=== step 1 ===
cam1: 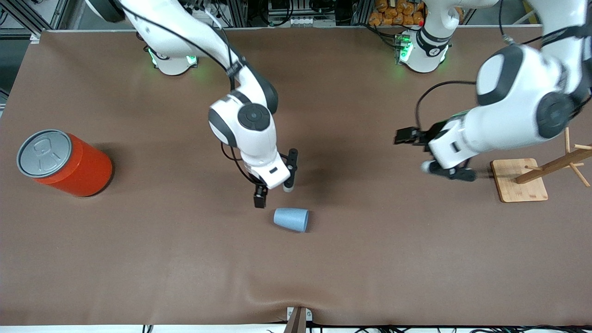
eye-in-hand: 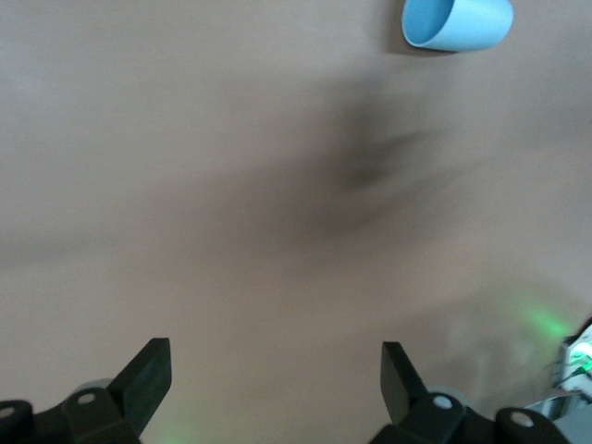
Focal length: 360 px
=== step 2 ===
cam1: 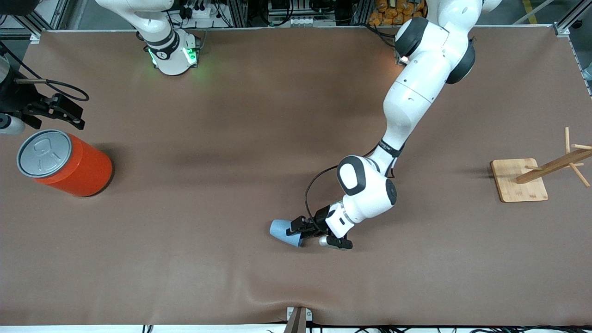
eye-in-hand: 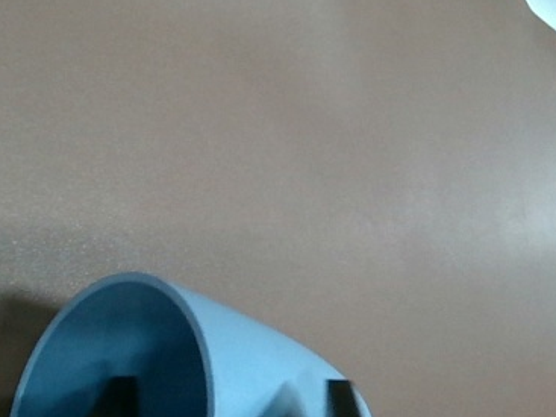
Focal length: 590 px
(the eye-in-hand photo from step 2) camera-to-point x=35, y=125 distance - 7.3 in
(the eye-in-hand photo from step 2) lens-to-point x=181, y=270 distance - 8.8 in
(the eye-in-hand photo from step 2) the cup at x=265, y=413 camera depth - 5.4 in
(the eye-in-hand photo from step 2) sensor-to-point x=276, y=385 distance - 5.6 in
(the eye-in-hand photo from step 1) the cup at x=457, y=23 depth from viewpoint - 15.1 in
